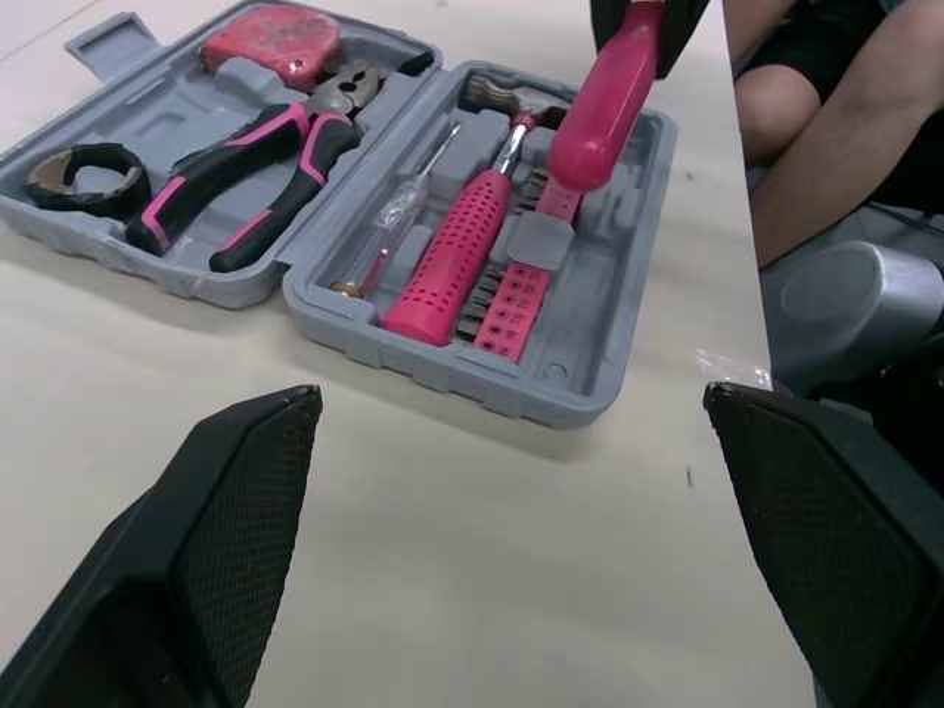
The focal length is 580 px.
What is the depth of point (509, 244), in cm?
21.7
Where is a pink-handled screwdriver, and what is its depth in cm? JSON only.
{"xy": [605, 96], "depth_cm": 16.5}
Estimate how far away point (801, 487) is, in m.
0.074
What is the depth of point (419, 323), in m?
0.186
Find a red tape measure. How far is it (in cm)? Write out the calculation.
Location: (273, 37)
Edges: (218, 32), (334, 55)
Size in the image = sqrt((334 - 218)^2 + (55 - 32)^2) = 118 px
Physical size: about 5.8 cm
Depth = focal length * physical size / size in the image = 580 * 5.8 / 118 = 28.5 cm
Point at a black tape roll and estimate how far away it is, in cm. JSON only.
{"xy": [81, 176], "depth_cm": 21.7}
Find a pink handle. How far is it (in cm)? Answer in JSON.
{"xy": [450, 250], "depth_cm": 21.0}
